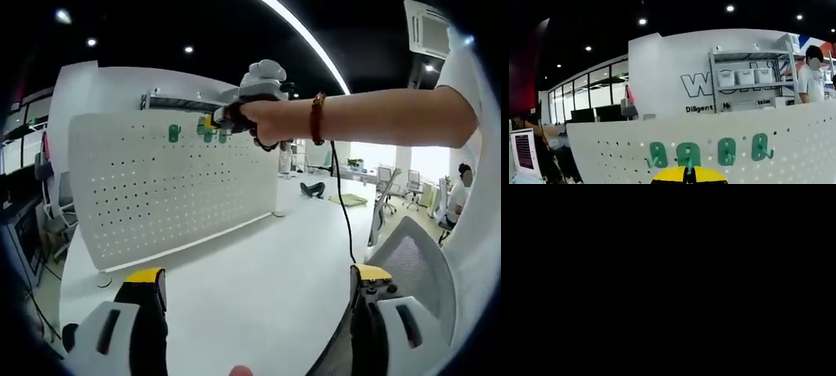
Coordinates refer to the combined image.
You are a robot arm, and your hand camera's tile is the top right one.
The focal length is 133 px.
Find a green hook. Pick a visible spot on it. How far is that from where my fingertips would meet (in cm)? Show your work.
Where the fingertips would meet: pixel (700, 159), depth ≈ 12.8 cm
Green hook: pixel (688, 155), depth ≈ 13.2 cm
Ahead = object depth − fingertip depth = 13.2 − 12.8 = 0.4 cm
Right of the fingertips ≈ -1.3 cm
Down from the fingertips ≈ -0.3 cm
Straight-line distance = √(ahead² + right² + down²) = √(0.4² + (-1.3)² + (-0.3)²) = 1.4 cm
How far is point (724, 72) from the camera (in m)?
1.98
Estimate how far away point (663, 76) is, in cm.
258.1
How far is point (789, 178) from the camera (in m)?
0.17
